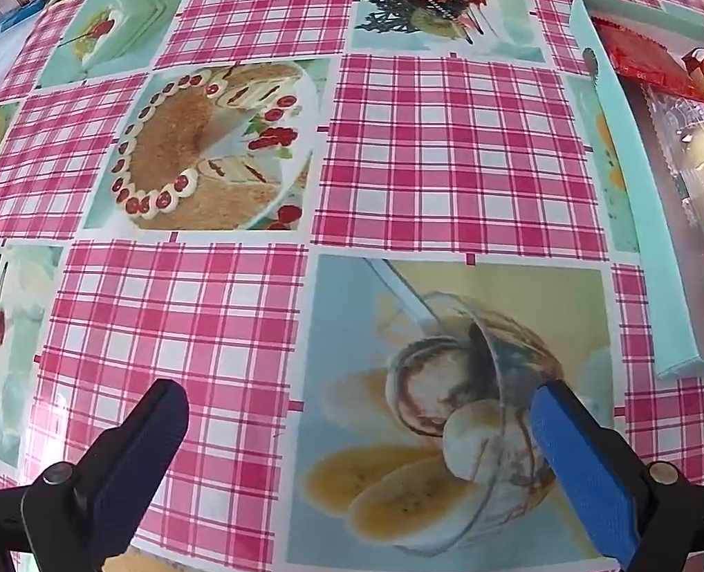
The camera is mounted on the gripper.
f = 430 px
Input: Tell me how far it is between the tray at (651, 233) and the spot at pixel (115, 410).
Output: Just about 22.6 centimeters.
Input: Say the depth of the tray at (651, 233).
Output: 14.1 centimeters from the camera.
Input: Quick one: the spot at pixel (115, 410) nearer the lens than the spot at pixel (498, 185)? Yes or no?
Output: yes
